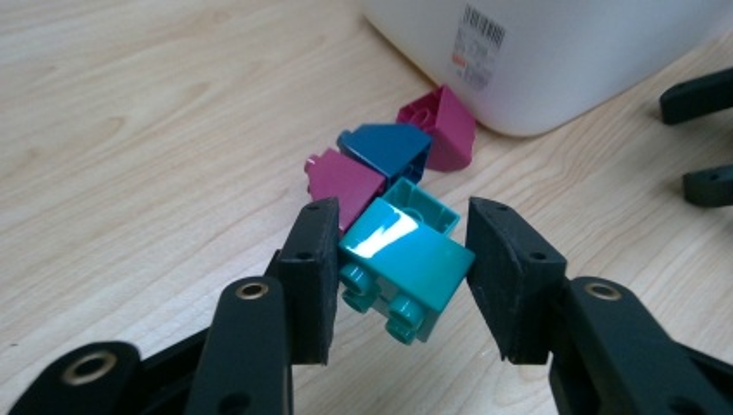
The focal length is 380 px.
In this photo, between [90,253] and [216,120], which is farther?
[216,120]

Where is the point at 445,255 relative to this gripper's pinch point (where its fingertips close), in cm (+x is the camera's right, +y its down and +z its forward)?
(0.8, 0.3, -3.0)

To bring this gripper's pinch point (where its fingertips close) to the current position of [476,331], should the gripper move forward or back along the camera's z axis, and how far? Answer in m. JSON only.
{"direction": "forward", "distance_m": 0.043}

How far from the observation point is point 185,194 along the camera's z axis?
0.600 ft

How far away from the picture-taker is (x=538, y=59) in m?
0.160

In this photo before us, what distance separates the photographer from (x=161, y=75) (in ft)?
0.739

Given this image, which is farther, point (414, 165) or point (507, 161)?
point (507, 161)

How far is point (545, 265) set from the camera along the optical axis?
0.069 meters

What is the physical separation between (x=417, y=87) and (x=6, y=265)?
0.223 m

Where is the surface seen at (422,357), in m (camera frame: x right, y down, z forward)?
(0.022, 0.060, 0.150)

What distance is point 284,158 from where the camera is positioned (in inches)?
7.79

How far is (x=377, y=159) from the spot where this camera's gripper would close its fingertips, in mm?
55

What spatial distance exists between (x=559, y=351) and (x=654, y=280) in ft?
0.468

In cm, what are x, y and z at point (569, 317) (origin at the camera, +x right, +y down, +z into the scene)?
(3.6, 1.9, 6.6)

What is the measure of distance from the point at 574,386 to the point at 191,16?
298 mm

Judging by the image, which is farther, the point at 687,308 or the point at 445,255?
the point at 687,308

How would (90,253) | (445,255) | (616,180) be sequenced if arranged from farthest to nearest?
(616,180) → (90,253) → (445,255)

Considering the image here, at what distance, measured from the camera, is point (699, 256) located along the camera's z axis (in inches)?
7.14

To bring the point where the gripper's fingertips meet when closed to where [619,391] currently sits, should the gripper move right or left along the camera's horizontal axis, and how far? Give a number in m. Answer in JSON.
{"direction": "right", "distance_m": 0.023}

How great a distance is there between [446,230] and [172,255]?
121mm

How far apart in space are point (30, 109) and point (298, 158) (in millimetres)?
152

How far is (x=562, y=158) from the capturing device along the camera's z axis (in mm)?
210

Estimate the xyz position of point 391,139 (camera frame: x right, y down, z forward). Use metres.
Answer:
(0.011, -0.031, 0.167)

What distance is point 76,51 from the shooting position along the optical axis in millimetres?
232

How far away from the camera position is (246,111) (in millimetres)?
214

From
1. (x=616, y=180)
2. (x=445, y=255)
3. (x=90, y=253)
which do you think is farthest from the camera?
(x=616, y=180)

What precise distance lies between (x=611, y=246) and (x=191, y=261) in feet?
0.647
